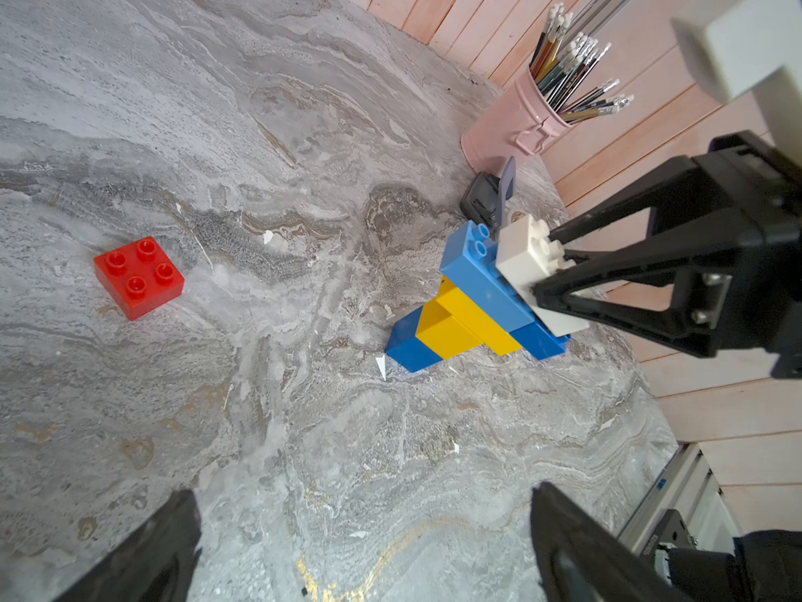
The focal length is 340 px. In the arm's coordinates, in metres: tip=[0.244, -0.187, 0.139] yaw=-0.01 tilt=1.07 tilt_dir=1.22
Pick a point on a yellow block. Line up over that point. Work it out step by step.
Yellow block: at (455, 302)
Spot straight below the gripper: (248, 502)
Gap right in the image ~ 0.086 m
Gap up in the image ~ 0.101 m
Image right, in the arm's axes = (cos(yaw), sin(yaw)) = (cos(-0.01), sin(-0.01)) = (1.000, -0.010)
Image up, in the arm's axes = (-sin(yaw), cos(yaw)) = (0.010, 1.000)
Move = gap right * image right + gap up * image up = 0.086 * (1.000, -0.010) + 0.101 * (0.010, 1.000) = (0.087, 0.100) m
New position = tip + move = (0.244, -0.187) + (0.087, 0.100) = (0.331, -0.087) m
Distance to move = sqrt(0.087**2 + 0.100**2) = 0.133 m
Already lined up (within 0.02 m)? 0.133 >= 0.02, so no
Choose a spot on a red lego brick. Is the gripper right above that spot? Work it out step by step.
Red lego brick: at (138, 274)
Spot straight below the gripper: (248, 502)
Gap right in the image ~ -0.081 m
Gap up in the image ~ 0.102 m
Image right, in the arm's axes = (cos(yaw), sin(yaw)) = (cos(-0.01), sin(-0.01)) = (1.000, -0.010)
Image up, in the arm's axes = (-sin(yaw), cos(yaw)) = (0.010, 1.000)
Move = gap right * image right + gap up * image up = -0.081 * (1.000, -0.010) + 0.102 * (0.010, 1.000) = (-0.080, 0.103) m
New position = tip + move = (0.244, -0.187) + (-0.080, 0.103) = (0.164, -0.084) m
Distance to move = sqrt((-0.080)**2 + 0.103**2) = 0.130 m
Lined up (within 0.02 m)? 0.130 >= 0.02, so no
